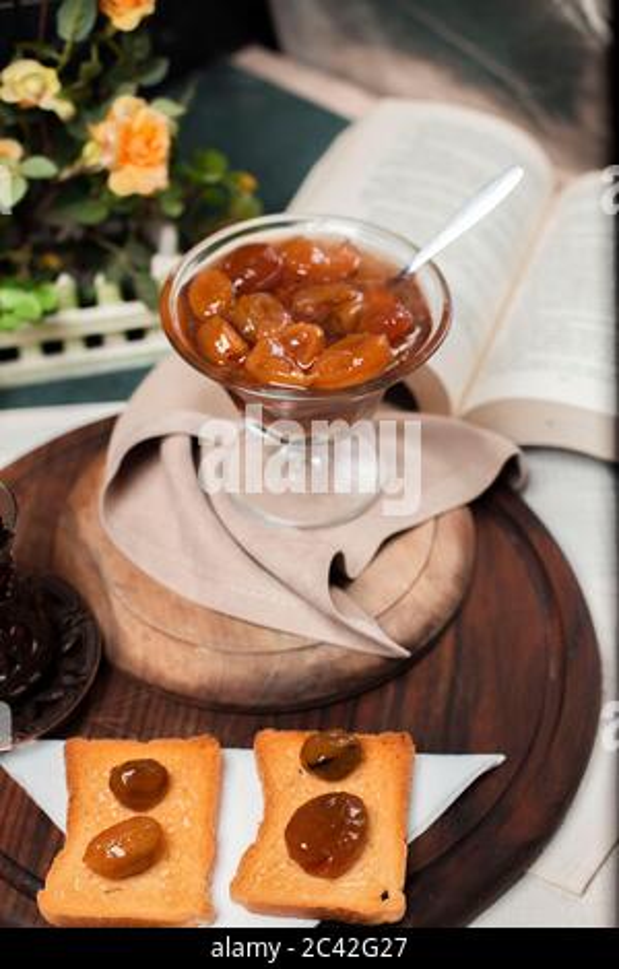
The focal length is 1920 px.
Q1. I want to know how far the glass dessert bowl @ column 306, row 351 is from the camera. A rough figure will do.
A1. 83 cm

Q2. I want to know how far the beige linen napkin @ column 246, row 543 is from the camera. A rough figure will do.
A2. 88 cm

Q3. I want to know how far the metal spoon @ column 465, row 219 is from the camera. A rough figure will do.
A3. 89 cm

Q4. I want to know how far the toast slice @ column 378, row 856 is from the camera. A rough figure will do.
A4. 78 cm

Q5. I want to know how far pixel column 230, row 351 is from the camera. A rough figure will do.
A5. 83 cm

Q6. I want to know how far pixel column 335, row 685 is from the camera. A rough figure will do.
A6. 85 cm

